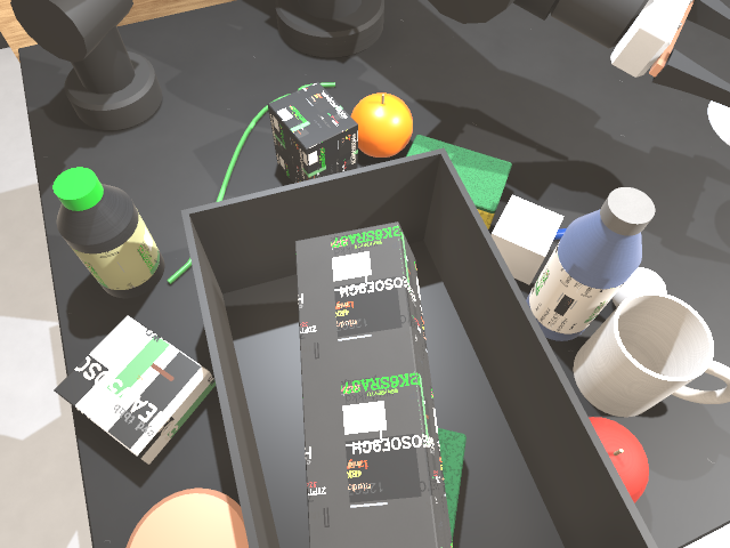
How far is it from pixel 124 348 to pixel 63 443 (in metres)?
1.005

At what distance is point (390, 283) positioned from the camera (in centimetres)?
34.3

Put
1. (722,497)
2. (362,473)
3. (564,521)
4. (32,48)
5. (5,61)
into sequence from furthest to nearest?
1. (5,61)
2. (32,48)
3. (722,497)
4. (564,521)
5. (362,473)

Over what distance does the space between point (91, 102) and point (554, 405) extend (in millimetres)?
517

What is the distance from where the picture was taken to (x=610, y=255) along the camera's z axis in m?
0.375

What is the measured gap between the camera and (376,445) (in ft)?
1.026

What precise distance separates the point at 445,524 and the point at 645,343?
0.787ft

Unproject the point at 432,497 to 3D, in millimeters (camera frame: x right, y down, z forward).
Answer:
(37, 121, 302)

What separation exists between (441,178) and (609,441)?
22.3 cm

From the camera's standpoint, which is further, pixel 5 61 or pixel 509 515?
pixel 5 61

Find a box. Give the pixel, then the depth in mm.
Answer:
(137, 388), 418 mm

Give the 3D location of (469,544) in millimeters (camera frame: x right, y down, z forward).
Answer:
(74, 190, 392)

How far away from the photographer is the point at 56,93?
617 mm

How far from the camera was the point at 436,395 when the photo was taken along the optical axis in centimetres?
44.7

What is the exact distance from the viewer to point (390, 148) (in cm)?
54.7

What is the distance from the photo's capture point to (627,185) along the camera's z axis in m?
0.566

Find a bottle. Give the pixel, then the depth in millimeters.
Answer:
[591, 264], 383 millimeters

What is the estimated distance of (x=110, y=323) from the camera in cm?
47.6

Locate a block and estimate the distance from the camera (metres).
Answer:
(525, 236), 0.473 metres

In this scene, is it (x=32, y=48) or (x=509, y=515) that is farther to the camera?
(x=32, y=48)
